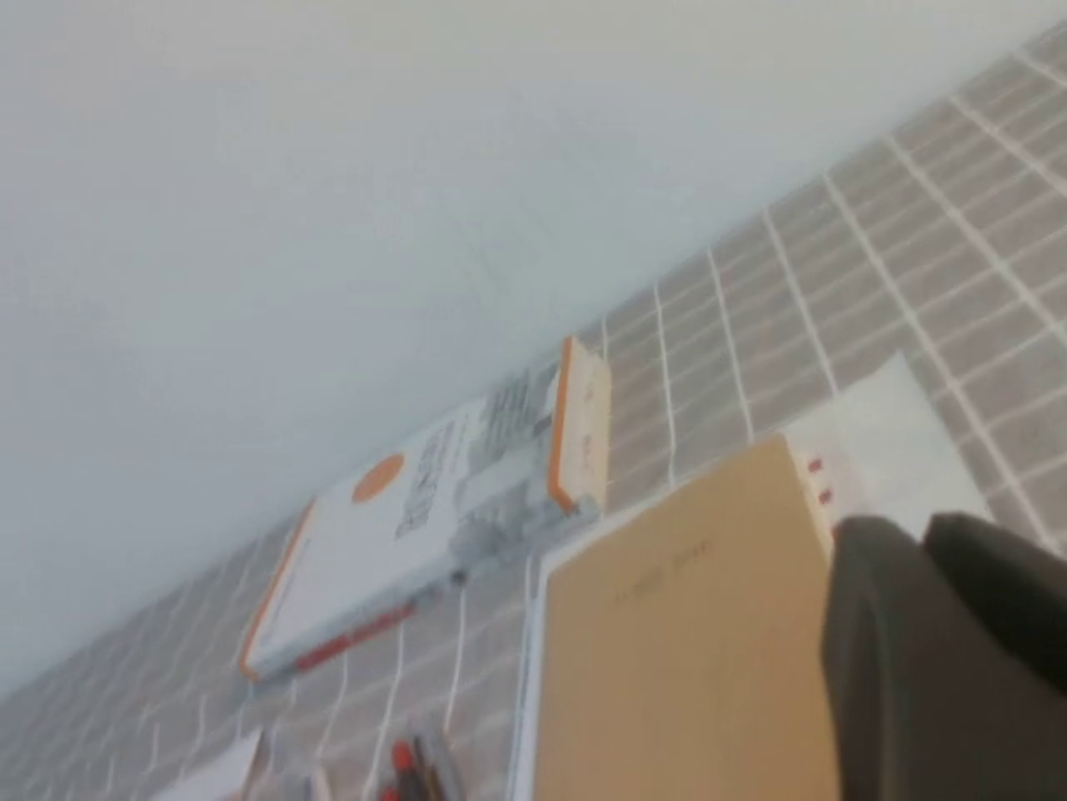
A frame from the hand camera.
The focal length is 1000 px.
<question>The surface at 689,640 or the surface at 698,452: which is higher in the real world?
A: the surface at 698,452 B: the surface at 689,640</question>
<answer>B: the surface at 689,640</answer>
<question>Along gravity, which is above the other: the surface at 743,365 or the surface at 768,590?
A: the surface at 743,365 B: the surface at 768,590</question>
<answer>B: the surface at 768,590</answer>
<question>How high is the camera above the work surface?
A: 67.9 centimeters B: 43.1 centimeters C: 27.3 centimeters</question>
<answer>C: 27.3 centimeters</answer>
